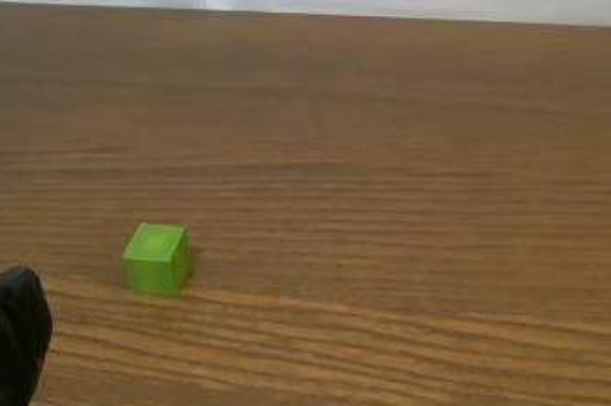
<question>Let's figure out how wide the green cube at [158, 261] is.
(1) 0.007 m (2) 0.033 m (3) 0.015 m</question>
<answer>2</answer>
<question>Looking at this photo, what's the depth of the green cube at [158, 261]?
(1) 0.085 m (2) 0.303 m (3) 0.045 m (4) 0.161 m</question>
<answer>2</answer>
